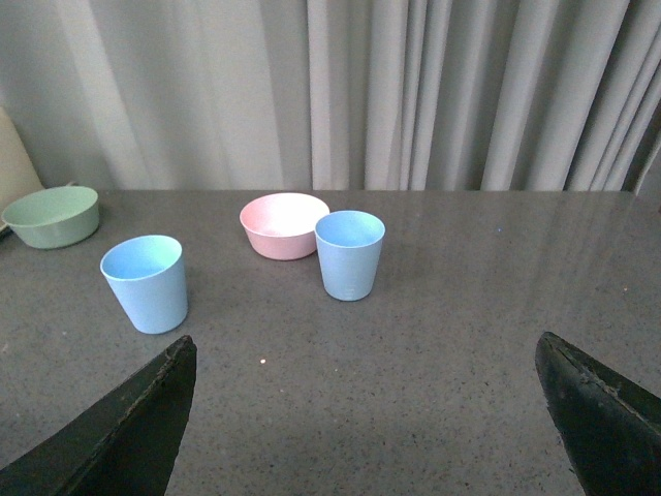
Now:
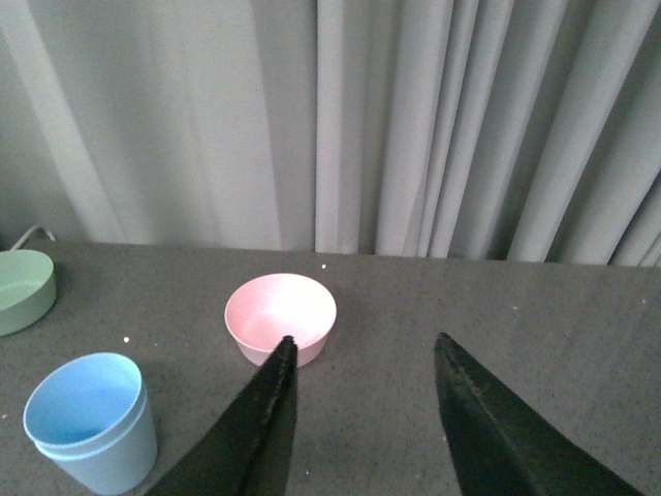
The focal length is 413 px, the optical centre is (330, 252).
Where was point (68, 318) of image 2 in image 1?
[111, 236]
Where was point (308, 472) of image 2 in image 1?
[309, 317]
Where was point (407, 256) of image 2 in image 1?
[391, 189]
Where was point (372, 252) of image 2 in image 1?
[361, 188]
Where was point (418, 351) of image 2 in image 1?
[398, 247]
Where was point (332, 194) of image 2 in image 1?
[324, 133]
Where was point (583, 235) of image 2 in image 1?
[539, 165]
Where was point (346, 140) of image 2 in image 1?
[333, 83]
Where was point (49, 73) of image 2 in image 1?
[93, 37]
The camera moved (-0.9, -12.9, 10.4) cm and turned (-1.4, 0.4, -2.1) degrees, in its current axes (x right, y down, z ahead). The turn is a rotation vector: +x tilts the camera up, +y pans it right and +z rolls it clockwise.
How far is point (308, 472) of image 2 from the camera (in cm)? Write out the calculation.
In image 1: (309, 317)
Lens distortion: small
Without the rotation = (309, 317) rotated by (1.4, -0.4, 2.1) degrees = (304, 306)
Shift in y = 306 − 472 = -166 px
Pixels from centre = 306 − 252 = 54 px
Depth = (focal length × move down − pixels from centre × move ahead) / shift = (413 × (-12.9) − 54 × 10.4) / (-166) = (-5327.7 − 561.6) / (-166) = -5889.3 / (-166) = 35.5 cm
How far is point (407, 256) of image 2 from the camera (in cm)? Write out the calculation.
In image 1: (391, 189)
Lens distortion: small
Without the rotation = (391, 189) rotated by (1.4, -0.4, 2.1) degrees = (391, 181)
Shift in y = 181 − 256 = -75 px
Pixels from centre = 181 − 252 = -71 px
Depth = (focal length × move down − pixels from centre × move ahead) / shift = (413 × (-12.9) − (-71) × 10.4) / (-75) = (-5327.7 − (-738.4)) / (-75) = -4589.3 / (-75) = 61.2 cm
